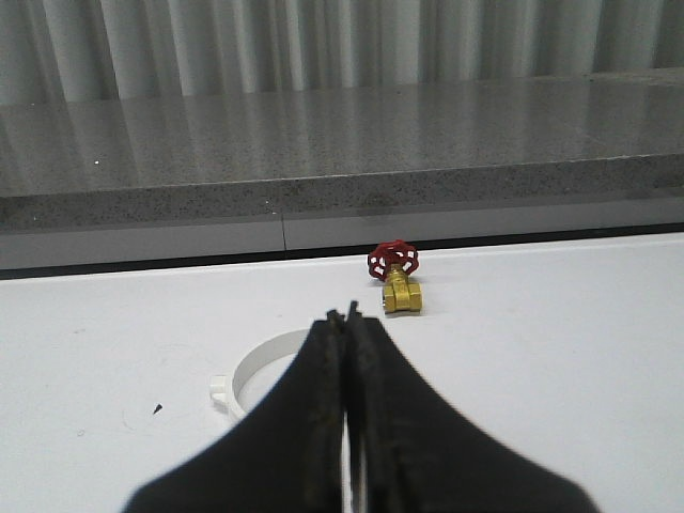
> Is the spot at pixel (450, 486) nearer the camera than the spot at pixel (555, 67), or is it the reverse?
It's the spot at pixel (450, 486).
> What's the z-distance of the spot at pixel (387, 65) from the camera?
110.6 cm or so.
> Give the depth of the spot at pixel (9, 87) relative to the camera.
Somewhere near 108.4 cm.
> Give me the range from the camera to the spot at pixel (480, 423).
Roughly 35.7 cm.
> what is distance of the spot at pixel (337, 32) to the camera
Maybe 106.2 cm.
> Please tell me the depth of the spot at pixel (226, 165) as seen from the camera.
Somewhere near 62.1 cm.
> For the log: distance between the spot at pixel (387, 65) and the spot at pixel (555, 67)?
It comes to 36.0 cm.
